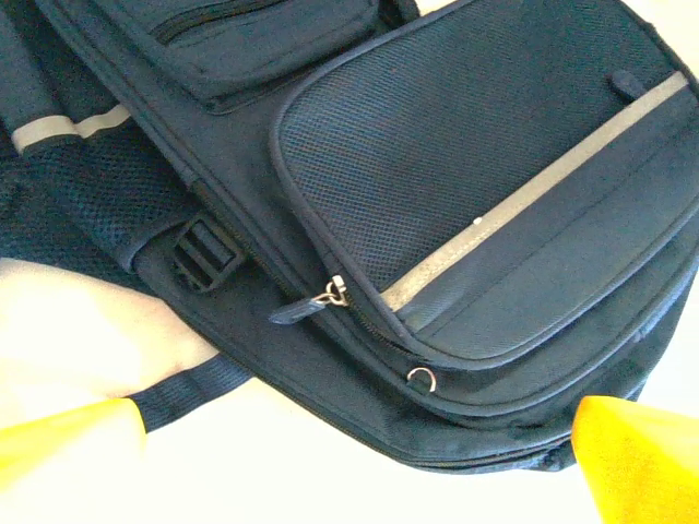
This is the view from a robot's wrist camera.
**Question:** In this image, which is closer: the spot at (480, 38) or the spot at (448, 509)? Tell me briefly.
**Answer:** The closer one is the spot at (480, 38).

**Question:** Give an estimate of the distance between the spot at (602, 167) and the spot at (427, 140). Tell me briefly.
**Answer:** approx 9.7 centimeters

**Question:** From this vantage point, how far off is the large dark navy cloth backpack at (470, 164)? Tell me briefly.
**Answer:** Approximately 20.2 centimeters.

